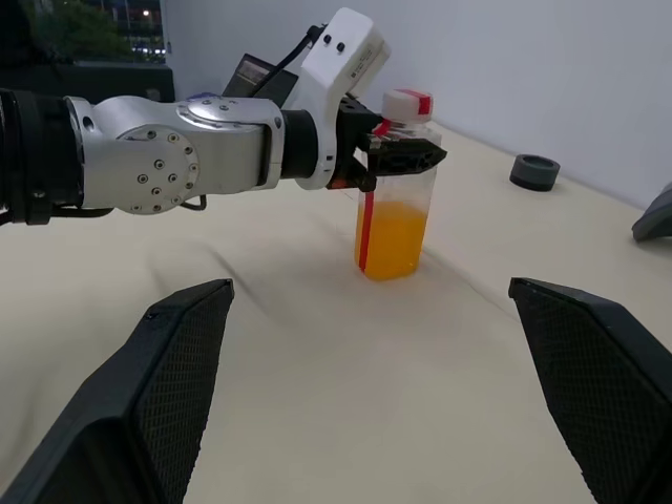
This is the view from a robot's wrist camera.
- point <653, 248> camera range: 46.4 cm
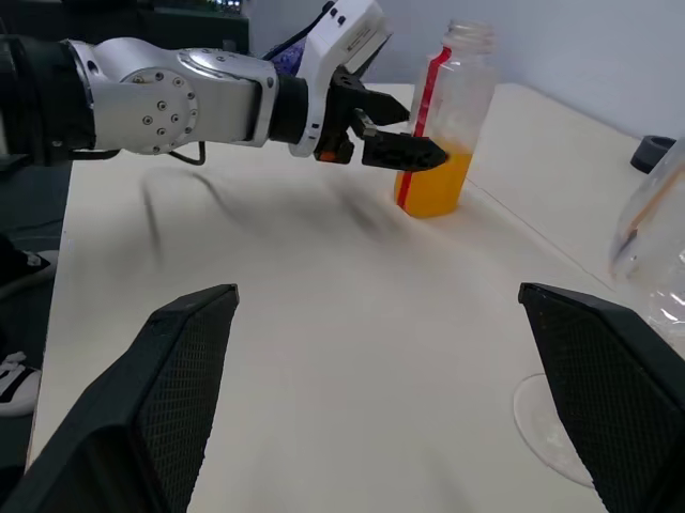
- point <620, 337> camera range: 6.9 cm
